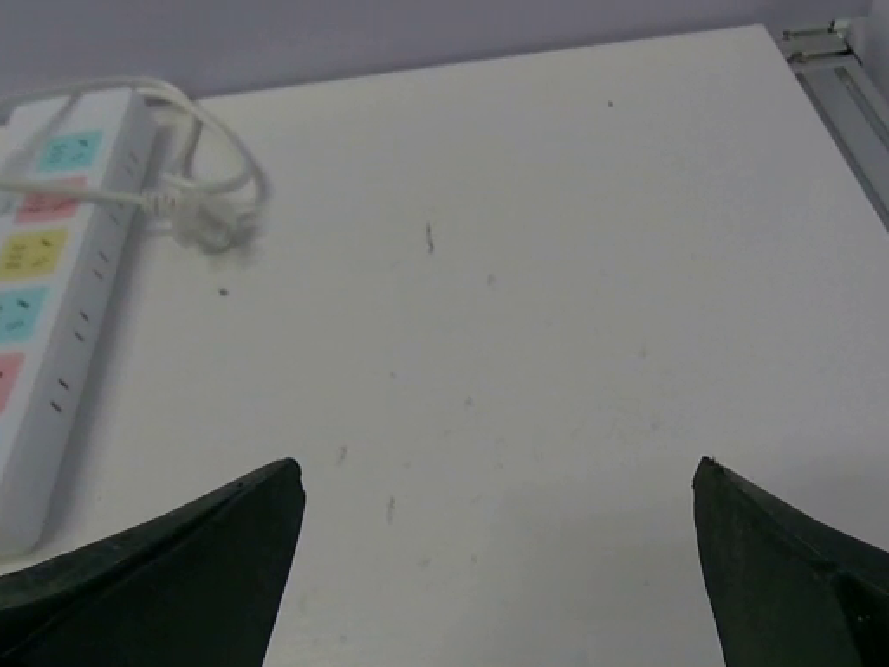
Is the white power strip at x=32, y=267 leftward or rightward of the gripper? left
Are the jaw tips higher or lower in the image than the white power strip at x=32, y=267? lower
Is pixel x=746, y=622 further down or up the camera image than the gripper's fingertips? down
